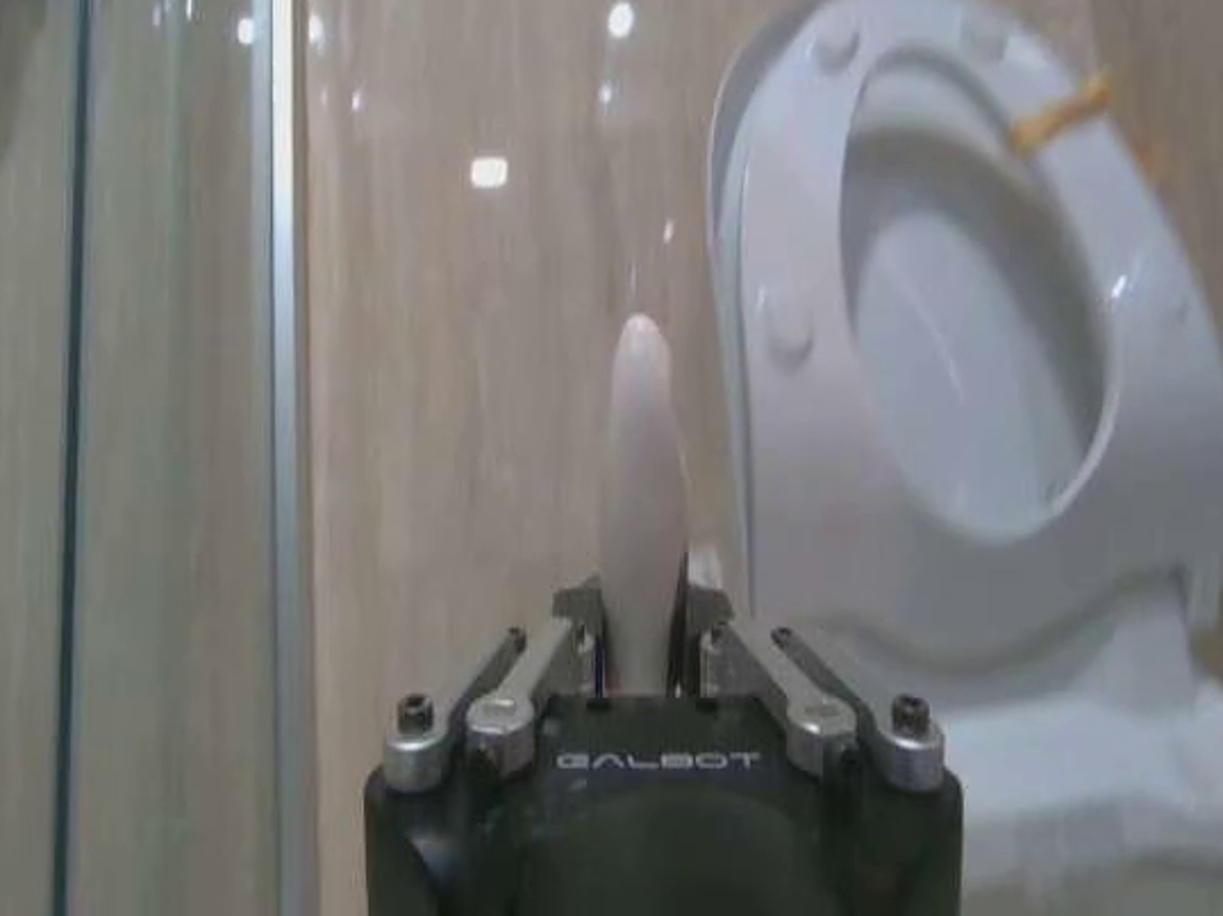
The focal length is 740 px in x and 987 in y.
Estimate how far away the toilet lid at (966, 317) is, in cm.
57.7
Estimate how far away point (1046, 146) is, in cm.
60.5
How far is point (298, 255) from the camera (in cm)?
85.1
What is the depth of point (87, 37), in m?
0.499
